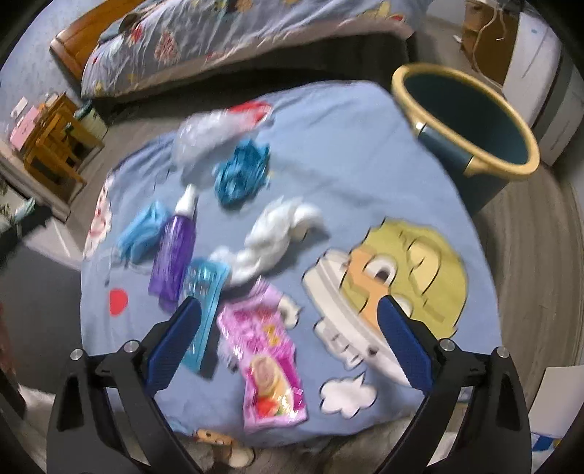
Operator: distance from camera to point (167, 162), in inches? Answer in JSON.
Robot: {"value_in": 11.0}
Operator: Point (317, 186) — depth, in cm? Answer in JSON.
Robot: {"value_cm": 21.9}
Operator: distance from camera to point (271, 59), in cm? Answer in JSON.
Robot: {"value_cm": 48.1}
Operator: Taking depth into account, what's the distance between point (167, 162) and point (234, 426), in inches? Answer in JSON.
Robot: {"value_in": 13.2}
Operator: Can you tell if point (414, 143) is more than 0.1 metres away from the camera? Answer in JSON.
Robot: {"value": true}
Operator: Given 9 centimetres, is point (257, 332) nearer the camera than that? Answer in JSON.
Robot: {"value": false}
